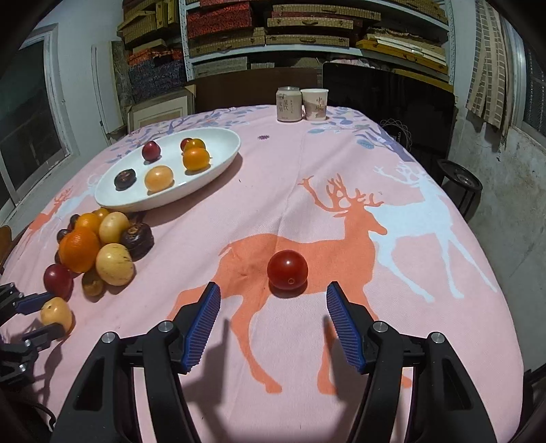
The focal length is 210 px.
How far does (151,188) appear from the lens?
0.247 metres

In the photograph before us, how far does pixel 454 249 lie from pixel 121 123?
79.24 inches

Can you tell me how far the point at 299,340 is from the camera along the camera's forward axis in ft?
0.411

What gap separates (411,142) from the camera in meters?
1.130

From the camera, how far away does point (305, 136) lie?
1.273 feet

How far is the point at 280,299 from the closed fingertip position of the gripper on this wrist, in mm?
25

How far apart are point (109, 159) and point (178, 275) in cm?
51.7

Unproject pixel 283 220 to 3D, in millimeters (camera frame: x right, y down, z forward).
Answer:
(8, -12, 200)

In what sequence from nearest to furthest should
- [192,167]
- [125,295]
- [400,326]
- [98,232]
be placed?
1. [400,326]
2. [125,295]
3. [98,232]
4. [192,167]

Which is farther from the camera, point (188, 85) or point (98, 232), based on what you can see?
point (188, 85)

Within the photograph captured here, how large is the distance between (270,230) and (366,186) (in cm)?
14.6

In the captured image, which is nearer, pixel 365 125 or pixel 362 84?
pixel 365 125

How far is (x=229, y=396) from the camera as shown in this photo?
0.098 metres

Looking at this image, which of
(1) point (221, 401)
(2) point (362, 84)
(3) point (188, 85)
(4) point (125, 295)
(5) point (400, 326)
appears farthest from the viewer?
(3) point (188, 85)

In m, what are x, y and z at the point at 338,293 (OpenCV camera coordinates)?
(0.033, 0.032, 0.104)

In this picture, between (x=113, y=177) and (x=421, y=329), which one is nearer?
(x=421, y=329)

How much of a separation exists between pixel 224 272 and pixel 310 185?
0.456ft

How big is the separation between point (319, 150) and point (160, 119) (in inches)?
56.92

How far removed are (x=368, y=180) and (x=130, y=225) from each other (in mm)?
301

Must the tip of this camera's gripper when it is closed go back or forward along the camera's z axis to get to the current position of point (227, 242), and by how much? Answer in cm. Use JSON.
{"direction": "forward", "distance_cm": 5.9}

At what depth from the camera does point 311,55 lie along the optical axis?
100.9cm

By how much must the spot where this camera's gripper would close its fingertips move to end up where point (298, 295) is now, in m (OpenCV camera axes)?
(0.017, 0.011, 0.023)

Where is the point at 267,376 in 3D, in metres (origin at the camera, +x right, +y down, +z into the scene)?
(-0.004, 0.089, 0.108)

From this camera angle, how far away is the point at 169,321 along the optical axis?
0.241 ft

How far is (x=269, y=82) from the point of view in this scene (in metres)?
1.106

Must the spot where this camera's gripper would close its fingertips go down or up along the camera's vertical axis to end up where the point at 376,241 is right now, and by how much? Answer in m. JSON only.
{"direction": "up", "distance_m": 0.028}

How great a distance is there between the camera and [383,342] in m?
0.063
